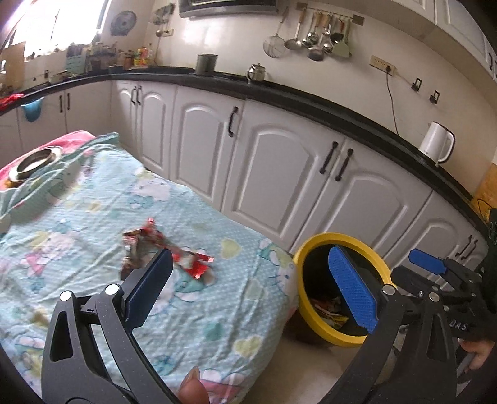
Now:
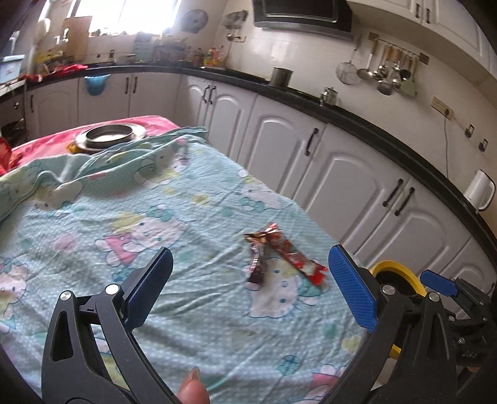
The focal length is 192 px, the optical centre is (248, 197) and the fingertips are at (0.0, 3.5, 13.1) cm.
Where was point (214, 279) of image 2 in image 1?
[95, 280]
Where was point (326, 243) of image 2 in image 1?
[222, 228]
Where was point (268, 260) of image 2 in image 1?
[145, 256]
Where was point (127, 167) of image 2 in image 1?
[39, 191]
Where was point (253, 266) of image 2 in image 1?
[123, 264]
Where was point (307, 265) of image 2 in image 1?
[184, 257]
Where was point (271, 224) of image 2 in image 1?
[149, 219]
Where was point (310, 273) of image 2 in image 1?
[187, 266]
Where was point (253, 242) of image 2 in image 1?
[126, 241]
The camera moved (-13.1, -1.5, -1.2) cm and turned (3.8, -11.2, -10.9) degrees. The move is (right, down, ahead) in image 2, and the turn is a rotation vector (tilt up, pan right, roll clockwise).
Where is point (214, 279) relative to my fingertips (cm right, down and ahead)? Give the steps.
In image 1: (95, 280)
Lens distortion: too large to triangulate
Estimated depth ≈ 20.1 cm
Right of the camera ≈ -3.9 cm
Down from the camera ≈ 9.3 cm
From the fingertips = (right, down, depth) − fingertips = (-3.9, 9.3, 20.1) − (0.0, 3.5, 13.1) = (-3.9, 5.8, 7.0) cm
Is that point where the fingertips would close? no
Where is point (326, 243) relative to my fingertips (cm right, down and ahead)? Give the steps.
In image 1: (222, 228)
Lens distortion: too large to triangulate
Estimated depth ≈ 30.6 cm
Right of the camera ≈ 13.6 cm
Down from the camera ≈ 7.9 cm
From the fingertips = (right, down, depth) − fingertips = (13.6, 7.9, 30.6) − (0.0, 3.5, 13.1) = (13.6, 4.4, 17.5) cm
Is that point where the fingertips would close? no
